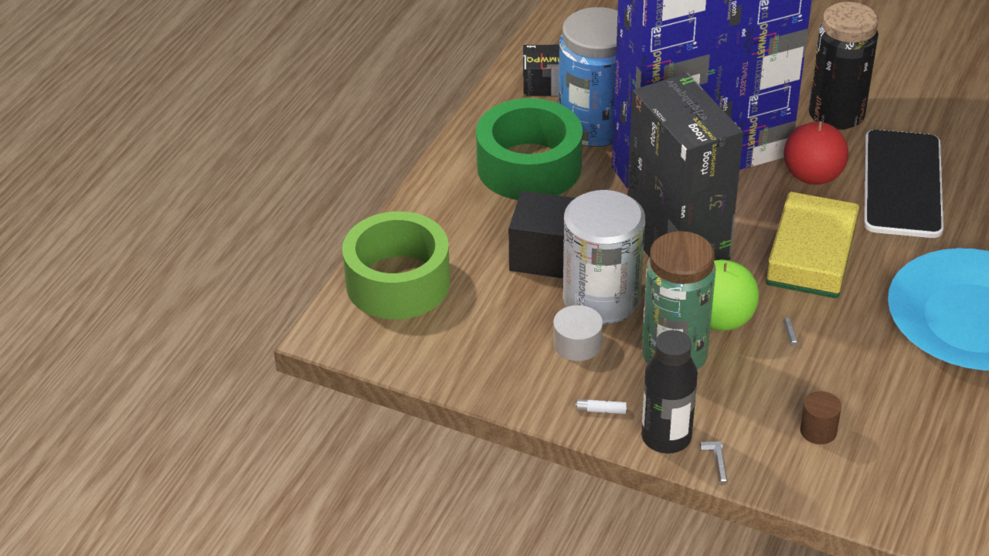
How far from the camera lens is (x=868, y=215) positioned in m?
1.734

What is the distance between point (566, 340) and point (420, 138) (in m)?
1.583

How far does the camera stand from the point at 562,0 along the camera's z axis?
79.98 inches

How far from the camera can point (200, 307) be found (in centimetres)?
281.9

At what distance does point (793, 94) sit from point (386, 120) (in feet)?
4.927

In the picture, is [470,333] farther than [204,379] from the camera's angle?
No

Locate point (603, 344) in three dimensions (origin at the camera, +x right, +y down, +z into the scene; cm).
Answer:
(10.1, 6.2, 161.9)

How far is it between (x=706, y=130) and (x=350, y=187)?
60.15 inches

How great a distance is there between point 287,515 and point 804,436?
1.146 metres

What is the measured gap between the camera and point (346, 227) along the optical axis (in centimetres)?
295.7

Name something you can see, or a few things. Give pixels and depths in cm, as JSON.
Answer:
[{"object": "sponge", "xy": [812, 245], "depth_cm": 166.7}, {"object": "jar", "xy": [679, 292], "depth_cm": 151.0}]

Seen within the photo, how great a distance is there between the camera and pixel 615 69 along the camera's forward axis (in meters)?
1.761

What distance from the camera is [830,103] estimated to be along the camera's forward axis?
1820 mm

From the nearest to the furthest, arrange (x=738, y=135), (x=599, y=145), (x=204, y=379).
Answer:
(x=738, y=135)
(x=599, y=145)
(x=204, y=379)

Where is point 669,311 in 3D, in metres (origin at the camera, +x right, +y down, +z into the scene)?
(0.154, 0.030, 1.529)

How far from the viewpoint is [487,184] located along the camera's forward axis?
178.5 centimetres

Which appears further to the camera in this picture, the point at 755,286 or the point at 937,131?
the point at 937,131

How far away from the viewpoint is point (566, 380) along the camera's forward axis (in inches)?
62.46
